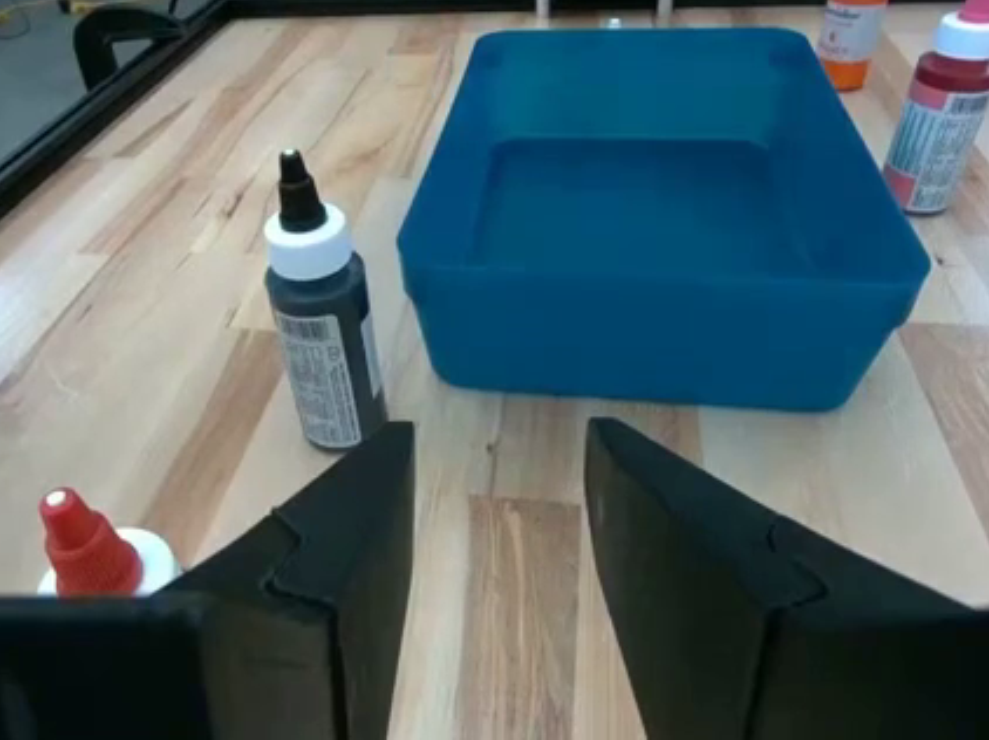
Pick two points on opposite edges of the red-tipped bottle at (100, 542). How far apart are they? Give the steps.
Physical size ~ 2.3 cm
Opposite edges: (45, 542), (165, 542)
Apparent size = 165 - 45 = 120 px
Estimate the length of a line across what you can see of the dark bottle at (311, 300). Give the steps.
Physical size ~ 3.4 cm
Opposite edges: (272, 310), (367, 288)
Apparent size = sqrt((367 - 272)**2 + (310 - 288)**2) = 98 px
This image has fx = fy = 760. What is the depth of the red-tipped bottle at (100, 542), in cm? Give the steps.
Distance from the camera = focal length * physical size / apparent size = 760 * 2.3 / 120 = 14.6 cm
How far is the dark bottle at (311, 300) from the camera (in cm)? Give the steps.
Distance from the camera = focal length * physical size / apparent size = 760 * 3.4 / 98 = 26.4 cm
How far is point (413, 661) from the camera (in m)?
0.232
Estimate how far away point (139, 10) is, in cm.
65.0
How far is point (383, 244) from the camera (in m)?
0.413
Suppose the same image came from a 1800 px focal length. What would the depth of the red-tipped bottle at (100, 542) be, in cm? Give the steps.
Distance from the camera = focal length * physical size / apparent size = 1800 * 2.3 / 120 = 34.5 cm
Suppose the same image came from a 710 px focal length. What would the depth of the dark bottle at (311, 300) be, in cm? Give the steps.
Distance from the camera = focal length * physical size / apparent size = 710 * 3.4 / 98 = 24.6 cm
